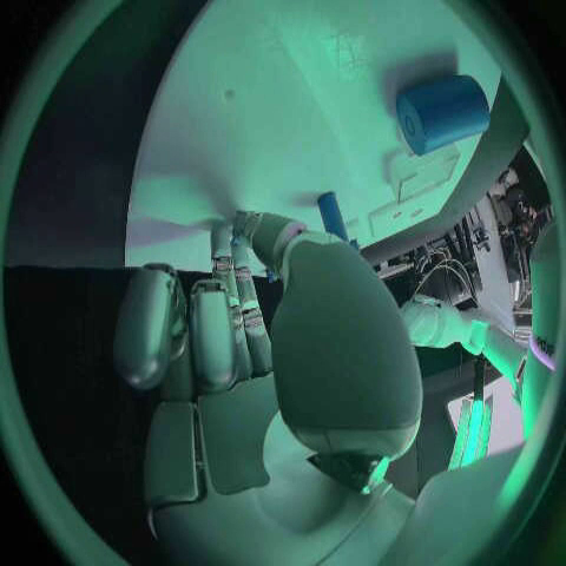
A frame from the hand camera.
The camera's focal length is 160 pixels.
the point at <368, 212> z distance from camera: 18 centimeters.
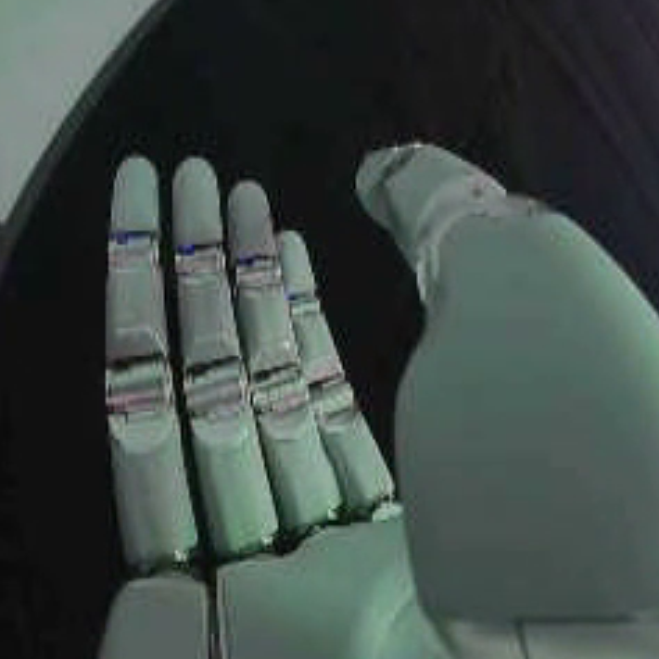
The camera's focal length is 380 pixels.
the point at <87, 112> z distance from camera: 18 centimeters.
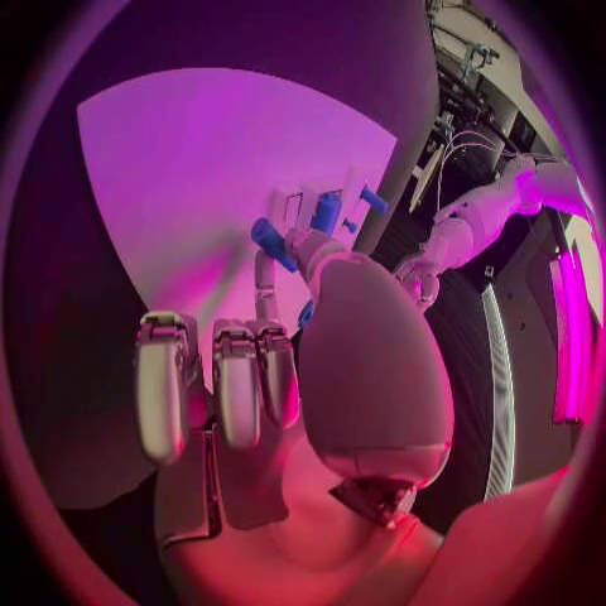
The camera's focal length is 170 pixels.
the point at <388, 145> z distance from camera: 22 centimeters.
